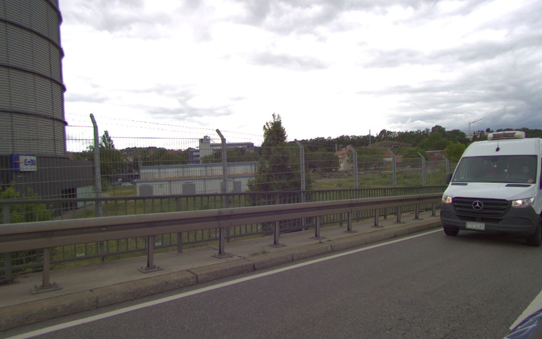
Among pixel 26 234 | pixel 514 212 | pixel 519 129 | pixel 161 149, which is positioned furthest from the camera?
pixel 26 234

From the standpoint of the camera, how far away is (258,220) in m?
6.14

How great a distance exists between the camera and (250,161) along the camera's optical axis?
7.38m

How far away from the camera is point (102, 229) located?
32.1 meters

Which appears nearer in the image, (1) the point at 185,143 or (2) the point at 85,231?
(1) the point at 185,143

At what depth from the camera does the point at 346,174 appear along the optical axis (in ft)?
32.6

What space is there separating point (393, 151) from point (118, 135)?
977 centimetres

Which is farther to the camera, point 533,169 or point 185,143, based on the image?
point 533,169

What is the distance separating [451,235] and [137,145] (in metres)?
8.00

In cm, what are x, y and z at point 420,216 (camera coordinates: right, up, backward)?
(486, -148, -1129)

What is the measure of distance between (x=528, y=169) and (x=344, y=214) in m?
4.75

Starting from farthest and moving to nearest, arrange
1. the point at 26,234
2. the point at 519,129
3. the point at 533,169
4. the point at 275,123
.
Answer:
1. the point at 26,234
2. the point at 275,123
3. the point at 519,129
4. the point at 533,169

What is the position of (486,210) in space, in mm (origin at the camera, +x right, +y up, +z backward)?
(5003, -922, -8171)

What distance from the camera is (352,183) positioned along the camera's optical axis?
10.2 m

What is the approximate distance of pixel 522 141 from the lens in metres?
9.14

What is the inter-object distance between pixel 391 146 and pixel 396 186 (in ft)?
5.02

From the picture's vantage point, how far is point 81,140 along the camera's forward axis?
4.91m

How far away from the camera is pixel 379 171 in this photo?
11.3 meters

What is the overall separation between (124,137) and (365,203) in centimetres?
614

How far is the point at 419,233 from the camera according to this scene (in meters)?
9.19

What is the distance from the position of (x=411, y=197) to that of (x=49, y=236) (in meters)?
30.5

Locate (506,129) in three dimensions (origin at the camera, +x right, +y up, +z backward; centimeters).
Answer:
(651, 107, -980)

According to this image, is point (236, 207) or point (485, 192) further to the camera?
point (485, 192)
